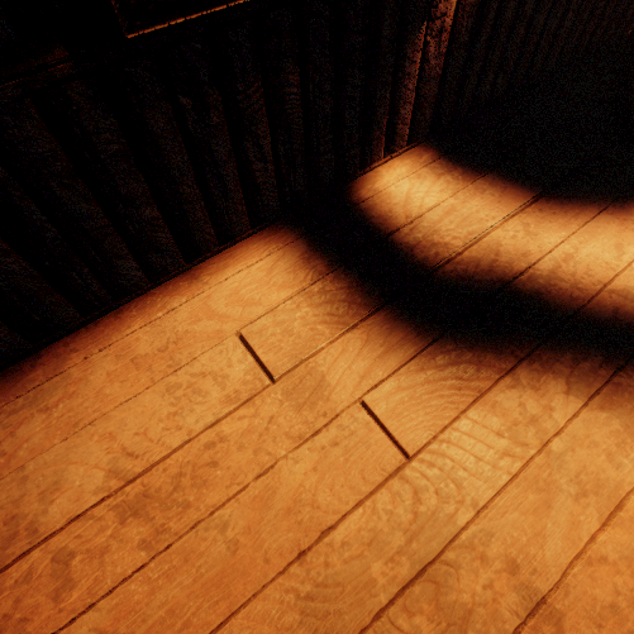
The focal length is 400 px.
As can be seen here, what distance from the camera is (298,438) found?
133 centimetres

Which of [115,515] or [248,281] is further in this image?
[248,281]

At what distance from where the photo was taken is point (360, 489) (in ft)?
4.07

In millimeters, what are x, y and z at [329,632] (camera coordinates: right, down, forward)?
(36, 824, 1060)

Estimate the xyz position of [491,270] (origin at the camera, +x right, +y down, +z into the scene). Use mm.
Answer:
(734, -196, 1660)

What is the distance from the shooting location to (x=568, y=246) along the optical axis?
5.62ft

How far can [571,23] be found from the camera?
2195mm

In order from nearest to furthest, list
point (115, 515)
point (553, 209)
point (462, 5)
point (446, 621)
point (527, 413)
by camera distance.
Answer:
point (446, 621), point (115, 515), point (527, 413), point (462, 5), point (553, 209)

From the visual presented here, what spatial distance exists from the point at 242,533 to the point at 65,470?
604mm

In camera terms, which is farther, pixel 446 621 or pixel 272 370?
pixel 272 370

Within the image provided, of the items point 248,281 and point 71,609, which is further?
point 248,281

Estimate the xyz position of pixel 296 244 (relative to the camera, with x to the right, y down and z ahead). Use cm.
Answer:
(-8, -31, 177)

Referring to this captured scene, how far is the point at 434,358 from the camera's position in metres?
1.46

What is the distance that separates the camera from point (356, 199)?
1.91 meters

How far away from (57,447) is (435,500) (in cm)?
121

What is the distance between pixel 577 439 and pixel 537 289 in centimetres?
60

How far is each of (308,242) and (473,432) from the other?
39.8 inches

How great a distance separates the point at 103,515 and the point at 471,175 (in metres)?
2.04

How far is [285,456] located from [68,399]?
2.57ft

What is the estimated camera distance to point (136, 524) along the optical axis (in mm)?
1218

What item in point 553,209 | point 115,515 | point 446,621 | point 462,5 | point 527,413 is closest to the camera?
point 446,621

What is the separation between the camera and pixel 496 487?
4.01ft

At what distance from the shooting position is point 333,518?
47.3 inches
